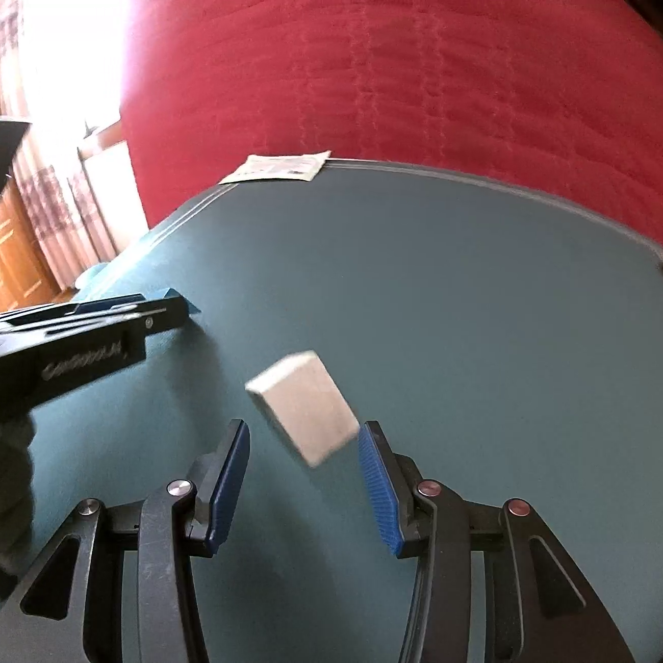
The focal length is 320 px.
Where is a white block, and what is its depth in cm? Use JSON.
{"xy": [303, 405], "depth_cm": 13.1}
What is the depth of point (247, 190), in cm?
37.0
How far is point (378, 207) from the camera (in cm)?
28.6
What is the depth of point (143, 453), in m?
0.143
